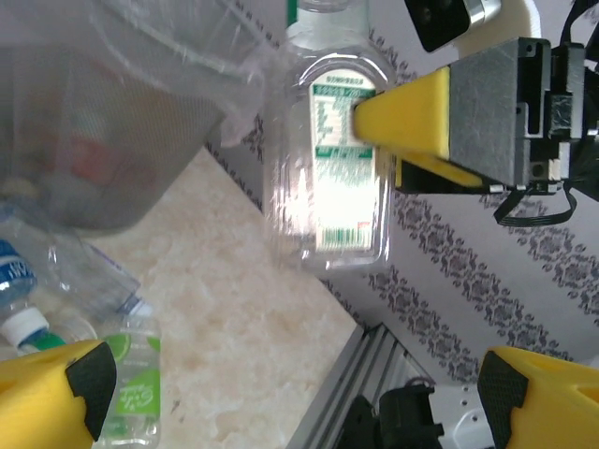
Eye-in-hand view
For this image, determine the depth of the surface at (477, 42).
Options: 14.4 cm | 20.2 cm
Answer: 20.2 cm
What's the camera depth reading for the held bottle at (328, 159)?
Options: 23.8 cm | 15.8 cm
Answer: 15.8 cm
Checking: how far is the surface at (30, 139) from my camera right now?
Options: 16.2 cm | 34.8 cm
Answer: 34.8 cm
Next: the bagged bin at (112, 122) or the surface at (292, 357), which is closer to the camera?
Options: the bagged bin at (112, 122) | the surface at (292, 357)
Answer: the bagged bin at (112, 122)
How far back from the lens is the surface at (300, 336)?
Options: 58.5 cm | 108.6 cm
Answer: 58.5 cm
